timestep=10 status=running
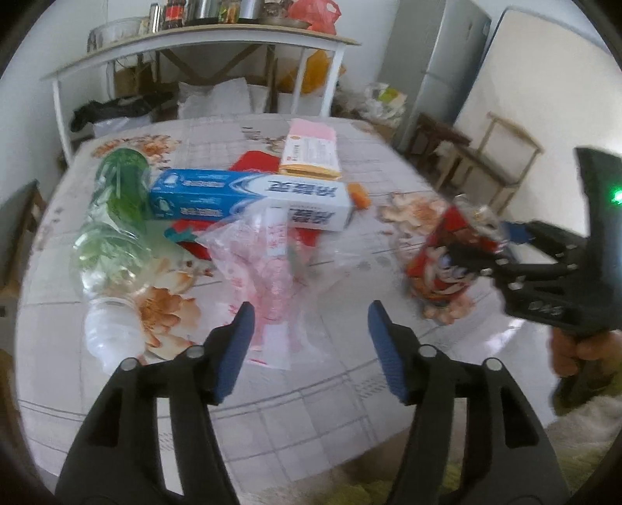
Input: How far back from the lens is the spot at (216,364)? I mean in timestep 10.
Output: around 7.0 cm
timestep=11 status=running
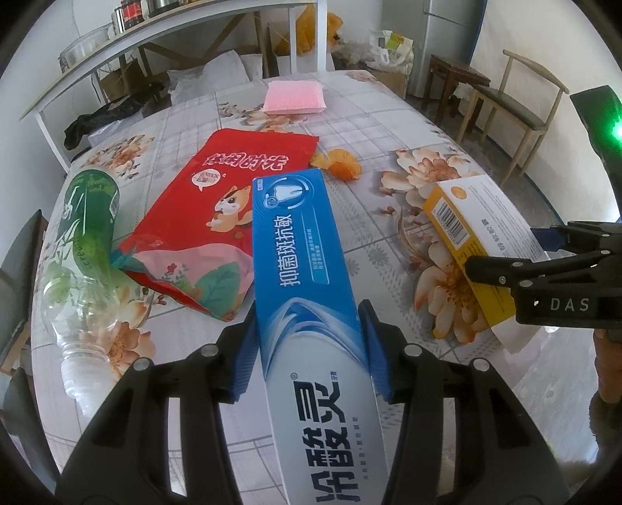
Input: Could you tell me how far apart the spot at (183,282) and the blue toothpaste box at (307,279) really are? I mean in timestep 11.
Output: around 9.3 cm
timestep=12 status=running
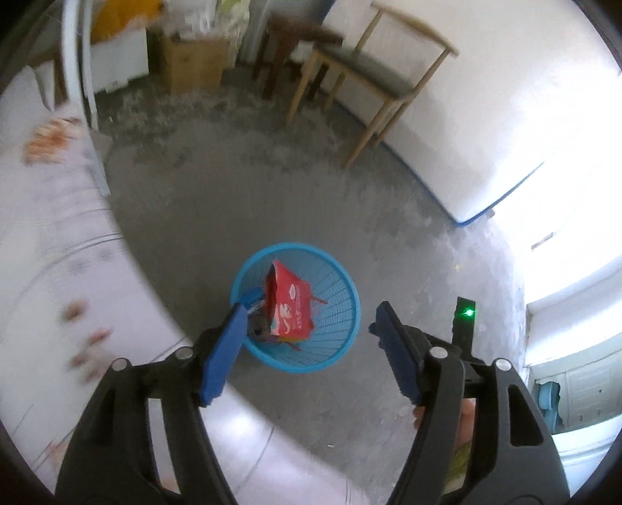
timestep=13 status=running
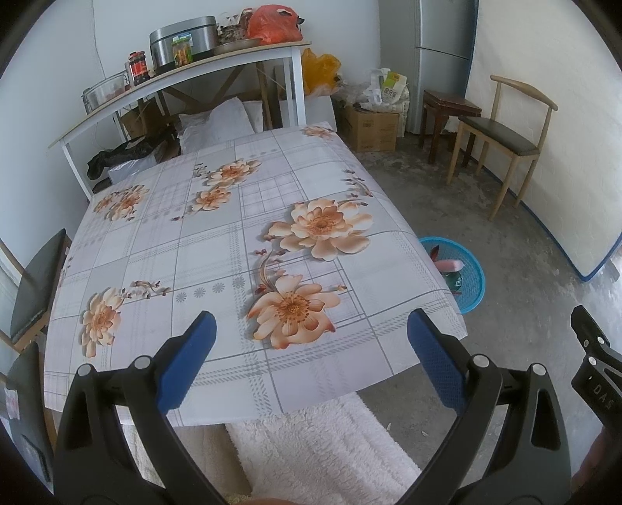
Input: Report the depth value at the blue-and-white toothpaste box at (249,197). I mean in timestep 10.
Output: around 20.5 cm
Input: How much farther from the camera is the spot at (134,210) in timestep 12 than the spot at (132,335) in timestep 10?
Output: 48.3 cm
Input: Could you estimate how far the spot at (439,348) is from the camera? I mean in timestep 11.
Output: around 12.9 cm
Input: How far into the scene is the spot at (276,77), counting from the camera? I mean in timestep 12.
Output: around 93.2 cm
